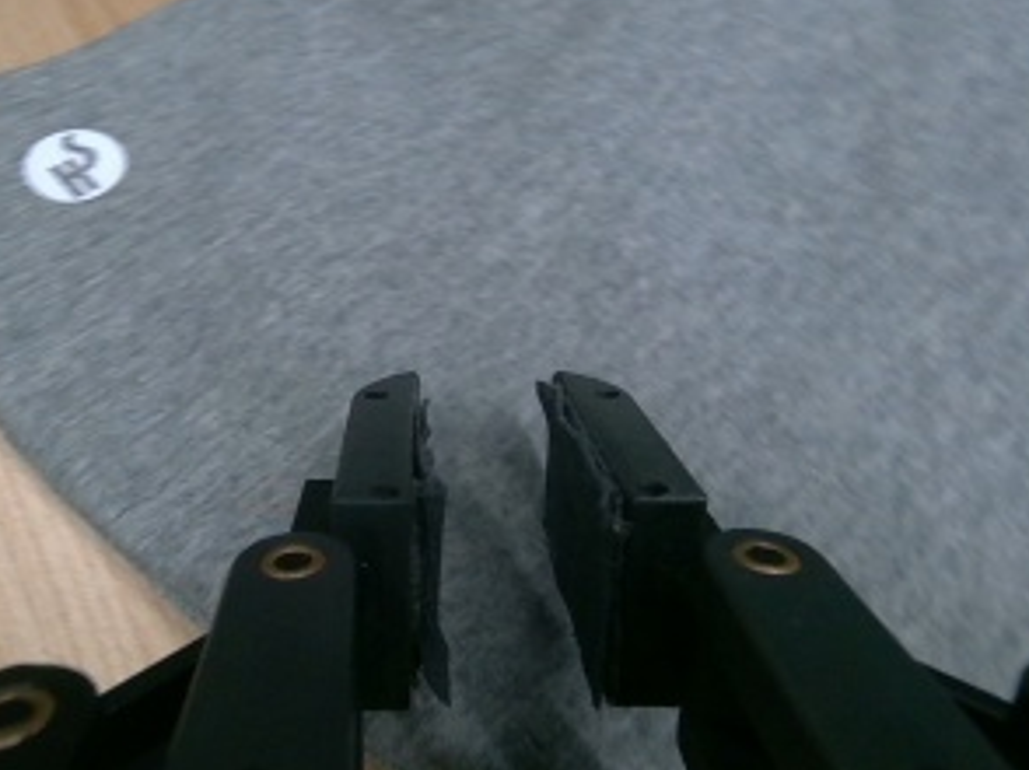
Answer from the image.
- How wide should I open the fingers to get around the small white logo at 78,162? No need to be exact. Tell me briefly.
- Something like 0.02 meters.
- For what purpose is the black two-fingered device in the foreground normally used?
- Grasping and holding objects
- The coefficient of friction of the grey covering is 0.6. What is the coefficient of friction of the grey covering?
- 0.6
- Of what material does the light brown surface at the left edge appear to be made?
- Wood
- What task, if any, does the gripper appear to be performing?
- None evident; it is empty
